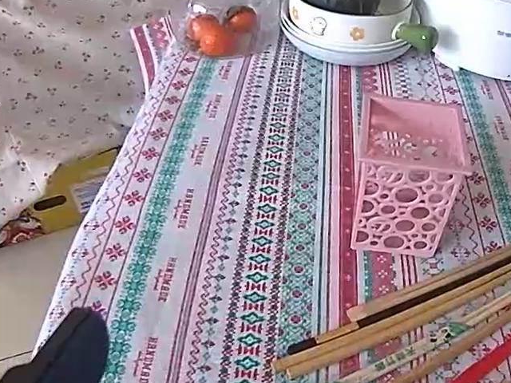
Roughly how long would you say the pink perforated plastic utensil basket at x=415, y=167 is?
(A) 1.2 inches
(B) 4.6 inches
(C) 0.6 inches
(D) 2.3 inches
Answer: (B)
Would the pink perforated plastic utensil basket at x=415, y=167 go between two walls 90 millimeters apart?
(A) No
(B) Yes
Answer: (B)
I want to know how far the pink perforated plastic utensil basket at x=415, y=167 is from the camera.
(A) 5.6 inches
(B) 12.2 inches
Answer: (B)
